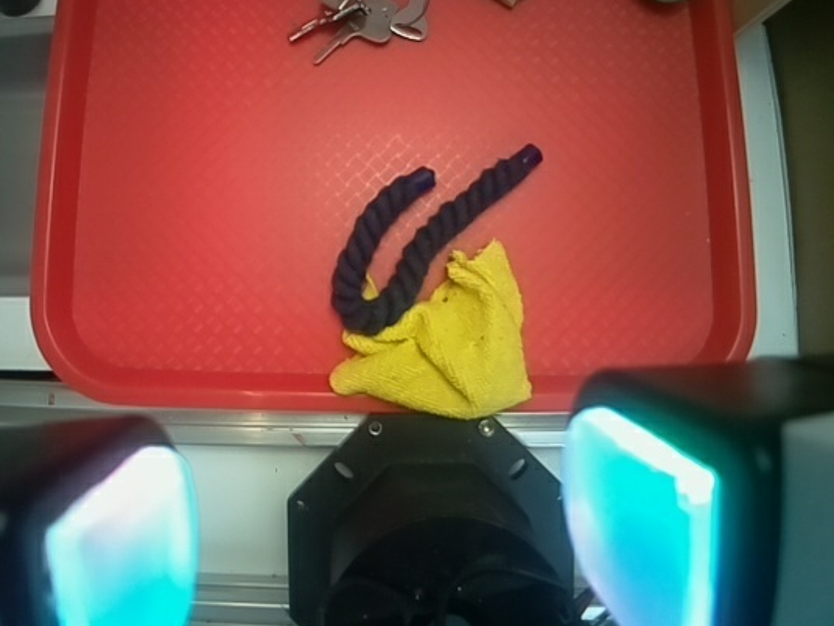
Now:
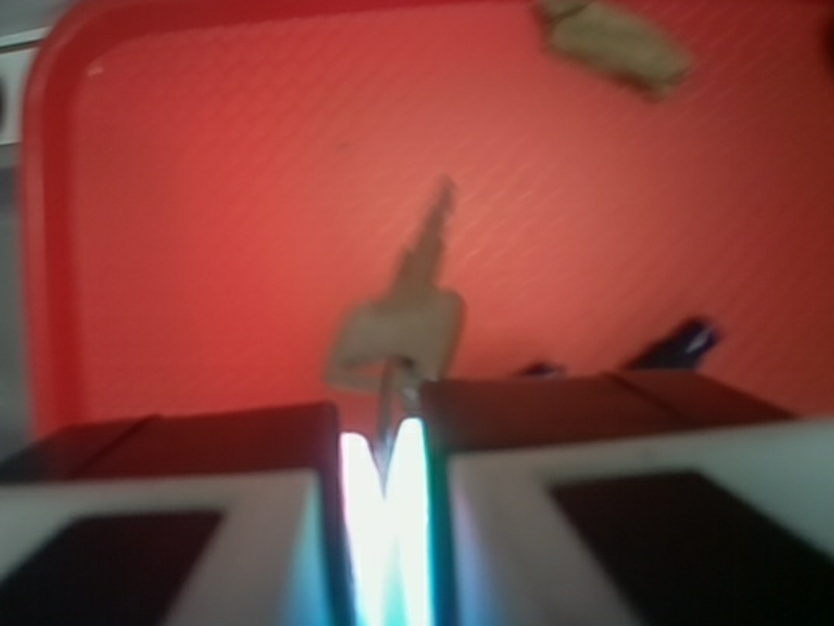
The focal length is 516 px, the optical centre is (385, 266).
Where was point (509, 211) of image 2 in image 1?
[406, 73]
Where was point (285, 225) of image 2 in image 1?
[249, 76]
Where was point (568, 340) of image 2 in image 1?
[443, 161]
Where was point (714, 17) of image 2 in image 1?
out of view
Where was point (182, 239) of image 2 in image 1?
[172, 83]
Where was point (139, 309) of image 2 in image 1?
[134, 132]
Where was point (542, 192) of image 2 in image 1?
[429, 62]
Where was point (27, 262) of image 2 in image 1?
[52, 90]
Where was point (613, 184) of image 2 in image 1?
[477, 60]
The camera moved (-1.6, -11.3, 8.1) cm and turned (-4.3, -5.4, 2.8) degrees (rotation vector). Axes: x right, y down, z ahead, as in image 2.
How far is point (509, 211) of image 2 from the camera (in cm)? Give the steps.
Same point in image 1: (406, 73)
Lens distortion: small
Corrected for the turn = (406, 73) rotated by (4.3, 5.4, -2.8) degrees = (446, 24)
Disparity in y = 24 − 211 = -187 px
Pixels from centre = 24 − 266 = -242 px
Depth = (focal length × move down − pixels from centre × move ahead) / disparity = (516 × (-11.3) − (-242) × 8.1) / (-187) = (-5830.8 − (-1960.2)) / (-187) = -3870.6 / (-187) = 20.7 cm
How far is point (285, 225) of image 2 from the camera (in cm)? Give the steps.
Same point in image 1: (249, 76)
Lens distortion: small
Corrected for the turn = (249, 76) rotated by (4.3, 5.4, -2.8) degrees = (287, 41)
Disparity in y = 41 − 225 = -184 px
Pixels from centre = 41 − 266 = -225 px
Depth = (focal length × move down − pixels from centre × move ahead) / disparity = (516 × (-11.3) − (-225) × 8.1) / (-184) = (-5830.8 − (-1822.5)) / (-184) = -4008.3 / (-184) = 21.8 cm
